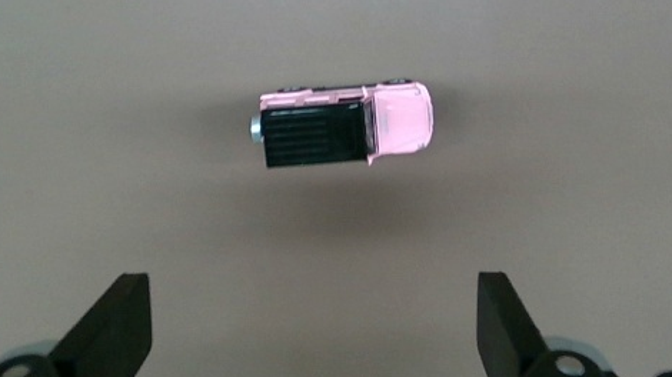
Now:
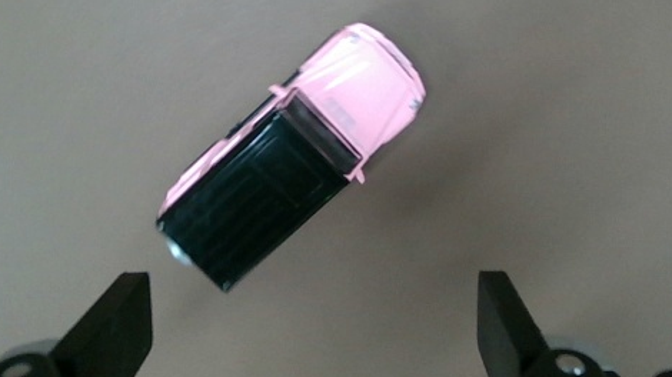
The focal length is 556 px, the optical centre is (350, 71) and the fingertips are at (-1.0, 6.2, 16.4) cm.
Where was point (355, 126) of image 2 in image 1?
[386, 135]
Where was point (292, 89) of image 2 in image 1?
[371, 95]
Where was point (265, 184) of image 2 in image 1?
[328, 132]
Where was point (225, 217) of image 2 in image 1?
[296, 133]
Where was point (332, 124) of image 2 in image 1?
[376, 126]
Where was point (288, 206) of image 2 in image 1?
[330, 151]
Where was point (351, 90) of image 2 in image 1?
[397, 116]
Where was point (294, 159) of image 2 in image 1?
[351, 130]
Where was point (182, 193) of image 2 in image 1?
[279, 104]
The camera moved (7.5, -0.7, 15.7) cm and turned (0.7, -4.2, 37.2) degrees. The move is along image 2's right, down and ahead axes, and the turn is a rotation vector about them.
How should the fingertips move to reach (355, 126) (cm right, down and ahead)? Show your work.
Same point in image 1: (386, 135)
Lens distortion: small
With the camera's turn undone = (386, 135) rotated by (-0.7, 4.2, -37.2) degrees = (458, 94)
Parallax in x = 458 - 355 = 103 px
Pixels from centre = 458 - 350 = 108 px
Depth = (focal length * move right - pixels from centre * move ahead) / parallax = (556 * 7.5 - 108 * 15.7) / 103 = (4170 - 1695.6) / 103 = 2474.4 / 103 = 24.0 cm
Right of the camera = (x - centre x) * depth / focal length = (355 - 350) * 24.0 / 556 = 0.2 cm
Down from the camera = (y - centre y) * depth / focal length = (126 - 71) * 24.0 / 556 = 2.4 cm
From the fingertips = (right, down, depth) - fingertips = (0.2, 2.4, 24.0) - (-1.0, 6.2, 16.4) = (1.2, -3.8, 7.6) cm
Would closing now pinch that exact spot? no
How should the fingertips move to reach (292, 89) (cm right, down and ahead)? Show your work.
Same point in image 1: (371, 95)
Lens distortion: small
With the camera's turn undone = (371, 95) rotated by (-0.7, 4.2, -37.2) degrees = (422, 71)
Parallax in x = 422 - 292 = 130 px
Pixels from centre = 422 - 350 = 72 px
Depth = (focal length * move right - pixels from centre * move ahead) / parallax = (556 * 7.5 - 72 * 15.7) / 130 = (4170 - 1130.4) / 130 = 3039.6 / 130 = 23.4 cm
Right of the camera = (x - centre x) * depth / focal length = (292 - 350) * 23.4 / 556 = -2.4 cm
Down from the camera = (y - centre y) * depth / focal length = (89 - 71) * 23.4 / 556 = 0.8 cm
From the fingertips = (right, down, depth) - fingertips = (-2.4, 0.8, 23.4) - (-1.0, 6.2, 16.4) = (-1.4, -5.4, 7.0) cm
Would closing now pinch that exact spot? no
